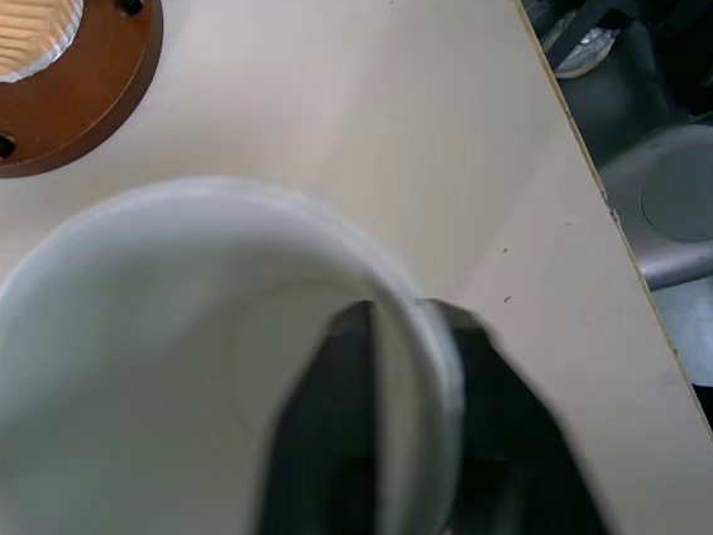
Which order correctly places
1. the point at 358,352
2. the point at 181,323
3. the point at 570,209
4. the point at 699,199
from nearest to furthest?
the point at 358,352
the point at 181,323
the point at 570,209
the point at 699,199

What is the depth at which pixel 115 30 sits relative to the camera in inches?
6.69

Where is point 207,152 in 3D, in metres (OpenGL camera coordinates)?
(-0.052, 0.040, -0.174)

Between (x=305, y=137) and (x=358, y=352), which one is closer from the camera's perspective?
(x=358, y=352)

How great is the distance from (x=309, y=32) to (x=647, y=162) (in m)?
0.242

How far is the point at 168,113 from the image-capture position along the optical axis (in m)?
0.177

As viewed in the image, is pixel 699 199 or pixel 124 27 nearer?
pixel 124 27

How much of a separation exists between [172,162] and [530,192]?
0.405 feet

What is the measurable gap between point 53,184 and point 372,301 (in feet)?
0.491

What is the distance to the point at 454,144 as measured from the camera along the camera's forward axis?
170 mm

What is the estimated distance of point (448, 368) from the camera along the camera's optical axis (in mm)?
68

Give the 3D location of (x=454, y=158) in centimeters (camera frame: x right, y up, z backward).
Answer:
(3.3, 3.7, -16.9)

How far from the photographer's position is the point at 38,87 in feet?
0.556

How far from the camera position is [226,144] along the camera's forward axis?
0.174 meters

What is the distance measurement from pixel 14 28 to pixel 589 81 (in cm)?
89.7

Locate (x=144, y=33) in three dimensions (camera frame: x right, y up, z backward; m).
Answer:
(-0.073, 0.081, -0.169)

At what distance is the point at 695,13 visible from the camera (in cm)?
28.5

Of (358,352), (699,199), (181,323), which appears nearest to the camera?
(358,352)

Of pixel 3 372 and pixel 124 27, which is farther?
pixel 124 27

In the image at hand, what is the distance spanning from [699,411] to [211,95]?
194mm

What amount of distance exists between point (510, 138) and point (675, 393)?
0.098 m

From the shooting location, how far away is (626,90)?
2.776ft

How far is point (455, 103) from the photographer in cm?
17.2
